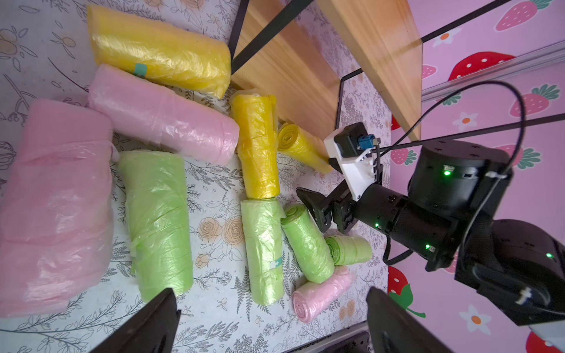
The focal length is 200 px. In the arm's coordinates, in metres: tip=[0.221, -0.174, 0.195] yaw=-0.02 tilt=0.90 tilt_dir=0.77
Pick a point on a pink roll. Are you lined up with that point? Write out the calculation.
Pink roll: at (150, 114)
Where the gripper would land if lowered vertically: (183, 249)
Gap right in the picture ≈ -0.037 m
Gap up in the picture ≈ 0.122 m
Picture right, in the arm's axes = (cos(yaw), sin(yaw)) = (cos(-0.02), sin(-0.02)) = (1.000, -0.020)
Picture up, in the arm's axes = (-sin(yaw), cos(yaw)) = (0.020, 1.000)
Move = gap right × picture right + gap up × picture up = -0.037 × (1.000, -0.020) + 0.122 × (0.020, 1.000) = (-0.035, 0.123) m
Target = tip + move = (0.221, -0.174) + (-0.035, 0.123) = (0.186, -0.051) m
Distance to move = √((-0.035)² + 0.123²) = 0.128 m
Lined up (within 0.02 m)? 0.128 ≥ 0.02, so no
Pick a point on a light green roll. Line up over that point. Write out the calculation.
Light green roll: at (262, 212)
Where the gripper would land if lowered vertically: (183, 249)
Gap right in the picture ≈ 0.101 m
Gap up in the picture ≈ 0.033 m
Picture right, in the arm's axes = (cos(yaw), sin(yaw)) = (cos(-0.02), sin(-0.02)) = (1.000, -0.020)
Picture up, in the arm's axes = (-sin(yaw), cos(yaw)) = (0.020, 1.000)
Move = gap right × picture right + gap up × picture up = 0.101 × (1.000, -0.020) + 0.033 × (0.020, 1.000) = (0.102, 0.031) m
Target = tip + move = (0.221, -0.174) + (0.102, 0.031) = (0.323, -0.143) m
Distance to move = √(0.102² + 0.031²) = 0.107 m
Lined up already (within 0.02 m)? 0.107 ≥ 0.02, so no
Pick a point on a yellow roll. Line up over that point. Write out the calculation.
Yellow roll: at (175, 56)
Where the gripper would land if lowered vertically: (183, 249)
Gap right in the picture ≈ -0.019 m
Gap up in the picture ≈ 0.187 m
Picture right, in the arm's axes = (cos(yaw), sin(yaw)) = (cos(-0.02), sin(-0.02)) = (1.000, -0.020)
Picture up, in the arm's axes = (-sin(yaw), cos(yaw)) = (0.020, 1.000)
Move = gap right × picture right + gap up × picture up = -0.019 × (1.000, -0.020) + 0.187 × (0.020, 1.000) = (-0.015, 0.187) m
Target = tip + move = (0.221, -0.174) + (-0.015, 0.187) = (0.206, 0.013) m
Distance to move = √((-0.015)² + 0.187²) = 0.188 m
Lined up already (within 0.02 m)? 0.188 ≥ 0.02, so no
